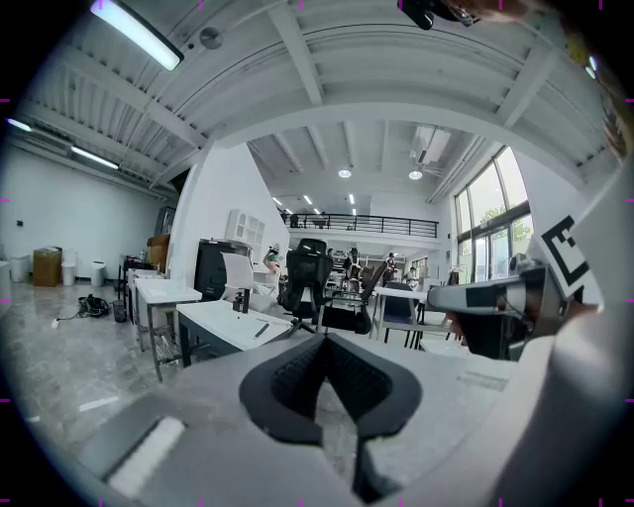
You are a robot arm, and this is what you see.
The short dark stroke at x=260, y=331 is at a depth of 0.73 metres.
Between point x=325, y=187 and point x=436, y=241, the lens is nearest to point x=436, y=241.
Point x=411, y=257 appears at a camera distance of 6.00 metres.
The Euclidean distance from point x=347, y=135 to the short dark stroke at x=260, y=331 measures 5.85 metres.
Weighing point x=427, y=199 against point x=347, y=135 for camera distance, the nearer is point x=347, y=135.
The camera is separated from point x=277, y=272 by 2.73 metres.
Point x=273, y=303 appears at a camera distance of 1.56 metres.
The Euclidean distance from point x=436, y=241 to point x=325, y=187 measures 5.32 metres.
